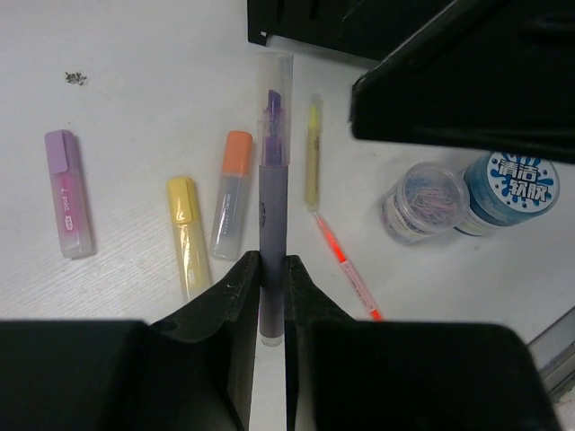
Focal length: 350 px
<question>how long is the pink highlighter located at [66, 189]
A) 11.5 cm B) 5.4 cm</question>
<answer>A) 11.5 cm</answer>
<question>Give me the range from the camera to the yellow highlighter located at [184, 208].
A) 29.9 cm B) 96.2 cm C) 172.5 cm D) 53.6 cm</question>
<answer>A) 29.9 cm</answer>
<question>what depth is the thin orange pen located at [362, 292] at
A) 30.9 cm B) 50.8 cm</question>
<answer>A) 30.9 cm</answer>
